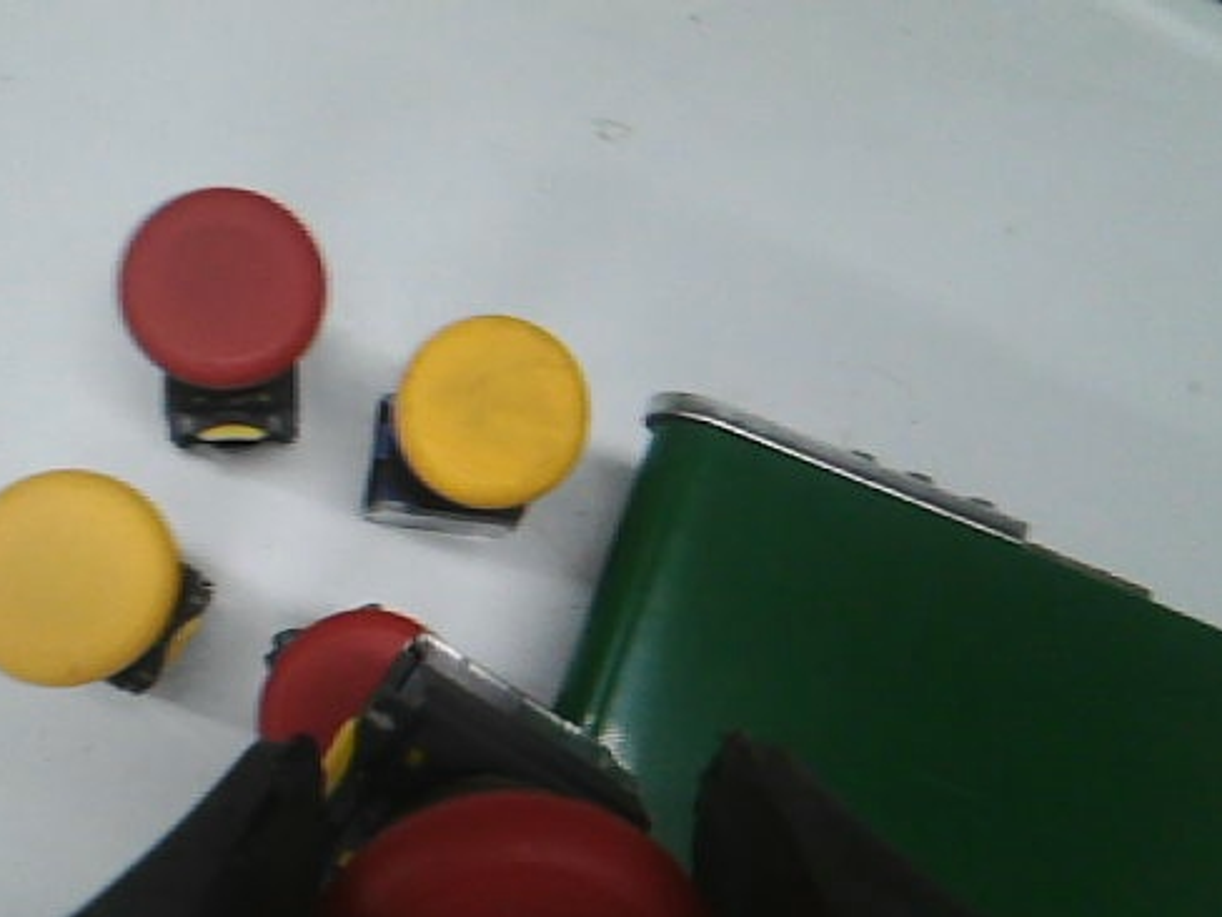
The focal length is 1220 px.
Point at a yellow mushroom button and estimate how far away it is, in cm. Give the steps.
Position in the image: (492, 402)
Endpoints: (396, 412), (587, 412)
Apparent size = 587 - 396 = 191 px
Physical size ~ 3.7 cm
Depth = focal length * physical size / apparent size = 1220 * 3.7 / 191 = 23.6 cm
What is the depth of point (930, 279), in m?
0.34
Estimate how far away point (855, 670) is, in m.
0.25
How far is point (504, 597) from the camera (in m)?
0.31
